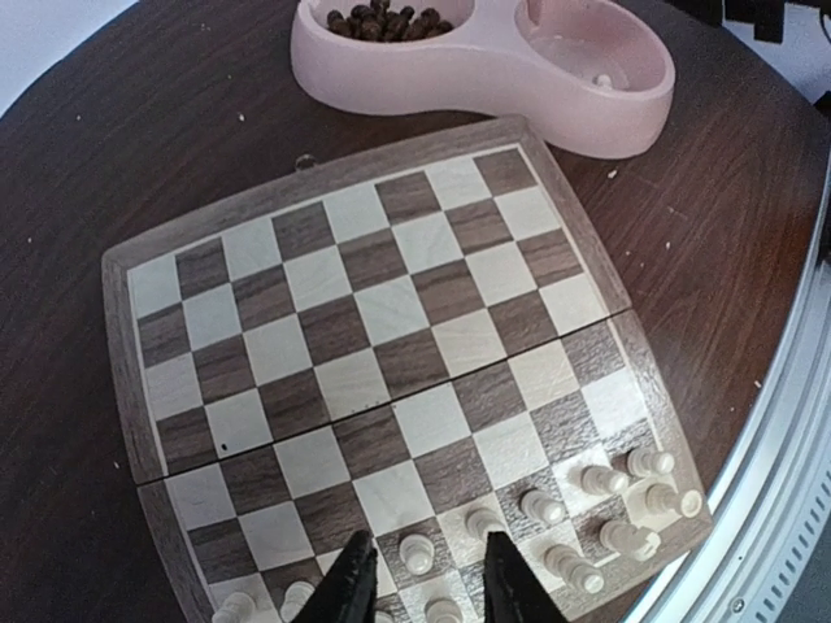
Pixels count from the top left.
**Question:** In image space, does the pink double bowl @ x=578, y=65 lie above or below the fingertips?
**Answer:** above

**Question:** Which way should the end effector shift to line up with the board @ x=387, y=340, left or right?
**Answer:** left

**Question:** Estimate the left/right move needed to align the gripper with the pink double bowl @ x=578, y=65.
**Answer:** right by 120 millimeters

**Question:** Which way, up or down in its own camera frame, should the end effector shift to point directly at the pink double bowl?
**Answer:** up

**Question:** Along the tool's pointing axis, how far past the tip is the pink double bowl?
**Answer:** roughly 301 millimeters

